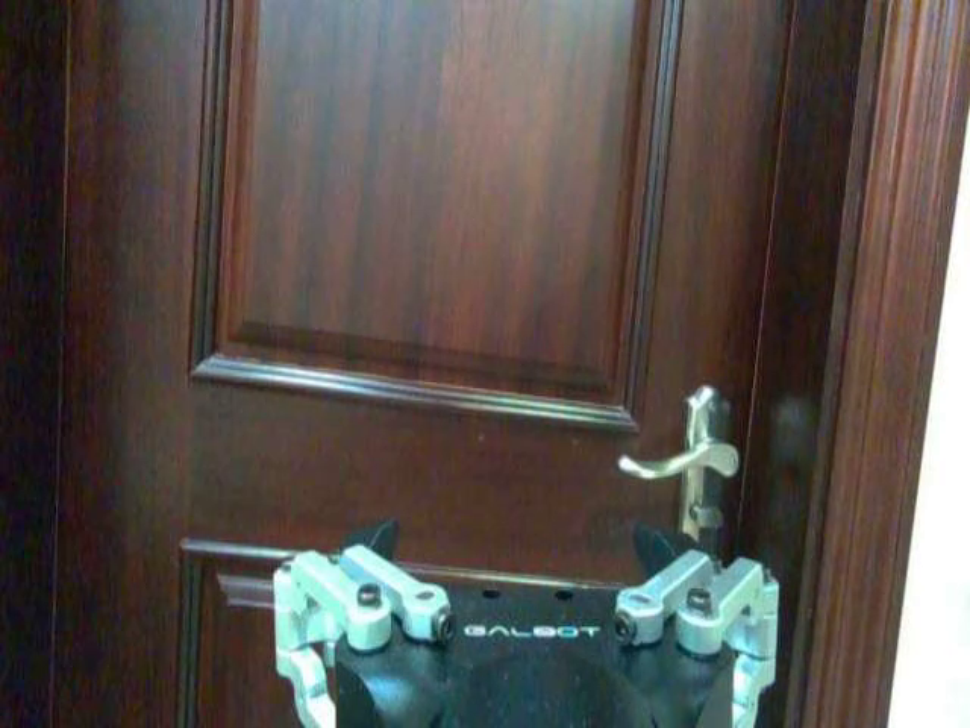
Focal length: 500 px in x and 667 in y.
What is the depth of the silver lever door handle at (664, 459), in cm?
51.7
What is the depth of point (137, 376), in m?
0.519
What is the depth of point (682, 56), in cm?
52.9
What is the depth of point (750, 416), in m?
0.540
